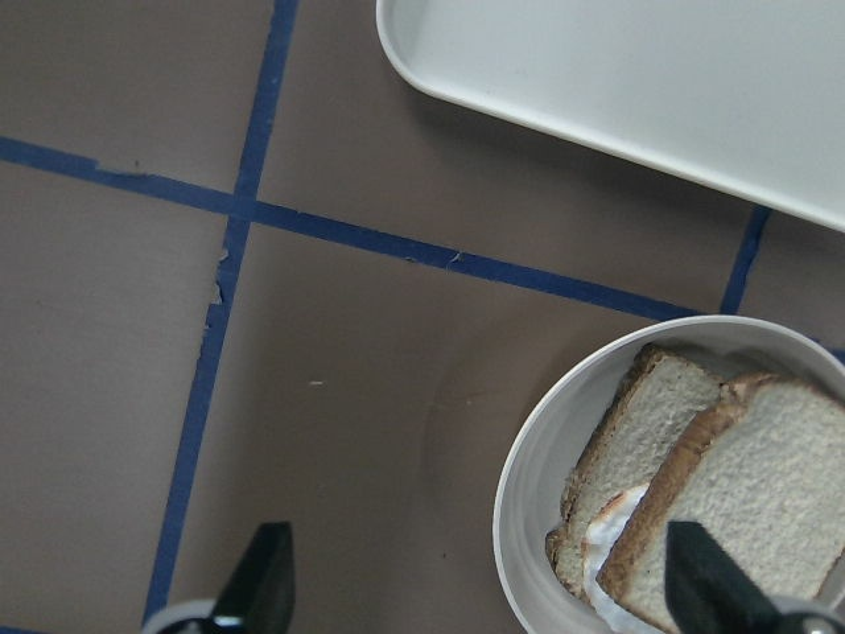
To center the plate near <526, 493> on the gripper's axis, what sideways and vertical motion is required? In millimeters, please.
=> right 36 millimeters; down 45 millimeters
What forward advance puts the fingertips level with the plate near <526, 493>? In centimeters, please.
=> 13.9 centimeters
